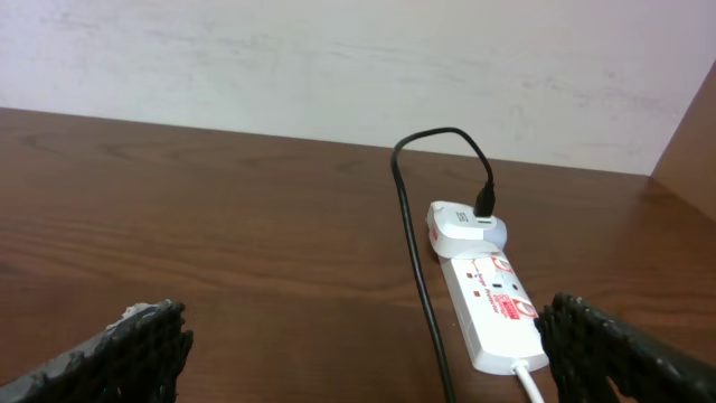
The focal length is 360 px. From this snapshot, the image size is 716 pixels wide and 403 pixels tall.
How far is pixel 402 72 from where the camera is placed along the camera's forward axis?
56.9cm

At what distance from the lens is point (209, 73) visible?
56.9 cm

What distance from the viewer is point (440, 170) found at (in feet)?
1.926

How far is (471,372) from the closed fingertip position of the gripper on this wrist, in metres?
0.221

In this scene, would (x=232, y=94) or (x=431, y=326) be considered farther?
(x=232, y=94)

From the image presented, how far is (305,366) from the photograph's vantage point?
0.259 meters

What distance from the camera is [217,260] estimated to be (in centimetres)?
34.4

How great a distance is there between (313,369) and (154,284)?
0.158m

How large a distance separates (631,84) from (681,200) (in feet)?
0.705

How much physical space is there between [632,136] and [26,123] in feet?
3.323

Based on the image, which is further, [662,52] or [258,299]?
[662,52]

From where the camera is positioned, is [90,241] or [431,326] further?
[90,241]

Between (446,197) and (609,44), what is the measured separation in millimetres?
359

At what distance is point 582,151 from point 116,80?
2.639ft

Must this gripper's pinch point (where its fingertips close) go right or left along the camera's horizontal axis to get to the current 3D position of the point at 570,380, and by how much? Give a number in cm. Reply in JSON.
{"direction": "right", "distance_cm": 5.1}

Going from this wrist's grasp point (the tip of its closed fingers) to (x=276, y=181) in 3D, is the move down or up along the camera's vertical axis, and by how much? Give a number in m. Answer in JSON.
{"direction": "up", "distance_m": 0.058}

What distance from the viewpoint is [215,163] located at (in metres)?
0.506

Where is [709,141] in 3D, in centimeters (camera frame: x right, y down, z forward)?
(57.8, -9.4, 58.6)

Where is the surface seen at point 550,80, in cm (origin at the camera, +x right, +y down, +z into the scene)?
(31.6, -19.2, 58.1)

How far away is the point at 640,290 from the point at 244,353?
1.335ft

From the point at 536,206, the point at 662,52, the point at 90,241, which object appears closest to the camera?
the point at 90,241

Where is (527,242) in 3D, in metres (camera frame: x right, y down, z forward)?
(0.210, 0.052, 0.440)

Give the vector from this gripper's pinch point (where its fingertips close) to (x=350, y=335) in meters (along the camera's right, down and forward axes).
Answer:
(-0.003, 0.073, 0.193)

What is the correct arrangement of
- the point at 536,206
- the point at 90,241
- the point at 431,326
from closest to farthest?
1. the point at 431,326
2. the point at 90,241
3. the point at 536,206

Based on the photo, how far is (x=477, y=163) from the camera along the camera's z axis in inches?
24.63

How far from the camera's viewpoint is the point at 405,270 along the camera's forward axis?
0.360 m

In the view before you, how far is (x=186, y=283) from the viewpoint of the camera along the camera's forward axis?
0.314 m
